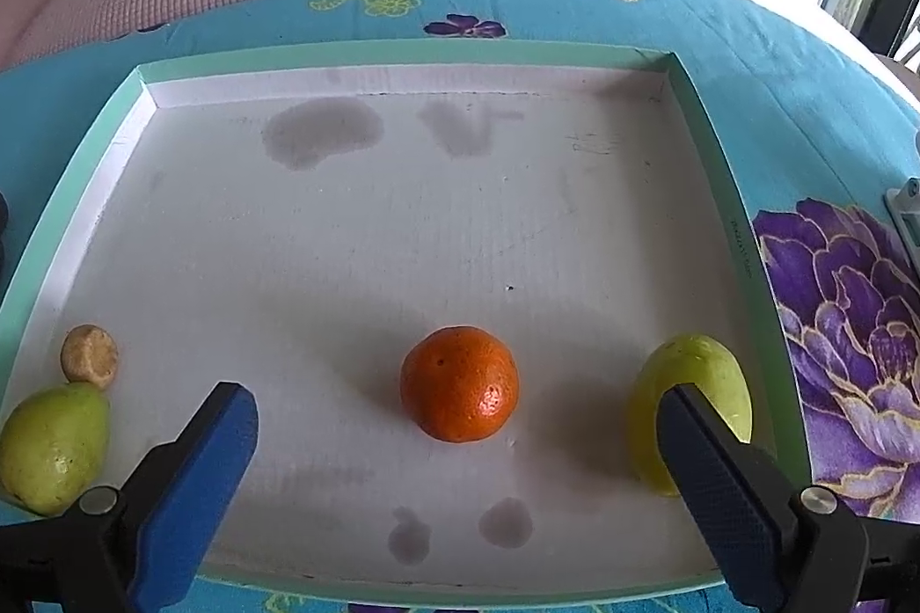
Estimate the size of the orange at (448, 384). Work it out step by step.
Actual size ≈ 3.5 cm
Endpoints: (399, 384), (518, 384)
Apparent size = 518 - 399 = 119 px
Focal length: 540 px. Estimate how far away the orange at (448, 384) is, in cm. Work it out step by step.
Distance = focal length × actual size / apparent size = 540 × 3.5 / 119 = 15.9 cm
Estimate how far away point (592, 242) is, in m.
0.211
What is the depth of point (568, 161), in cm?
23.8
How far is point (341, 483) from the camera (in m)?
0.159
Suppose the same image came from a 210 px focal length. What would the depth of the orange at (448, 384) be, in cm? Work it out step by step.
Distance = focal length × actual size / apparent size = 210 × 3.5 / 119 = 6.2 cm
